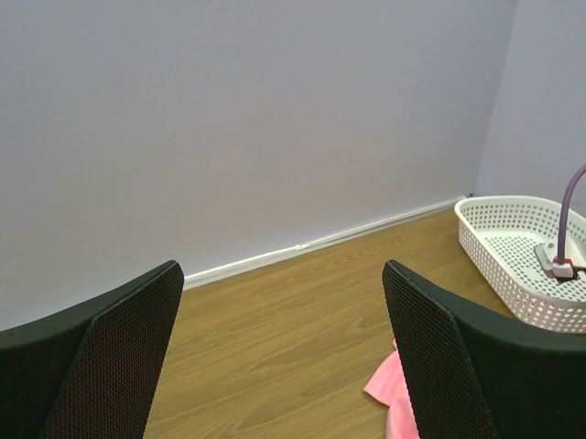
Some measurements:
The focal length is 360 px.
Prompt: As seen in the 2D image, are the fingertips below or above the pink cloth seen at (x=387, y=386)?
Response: In the 2D image, the fingertips are above the pink cloth seen at (x=387, y=386).

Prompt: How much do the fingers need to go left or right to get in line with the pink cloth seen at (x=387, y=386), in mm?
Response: For the pink cloth seen at (x=387, y=386): 135 mm to the right.

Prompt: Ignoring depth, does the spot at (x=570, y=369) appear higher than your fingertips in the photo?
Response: No.

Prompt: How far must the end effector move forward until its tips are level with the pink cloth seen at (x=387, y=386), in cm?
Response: Roughly 5.6 cm.

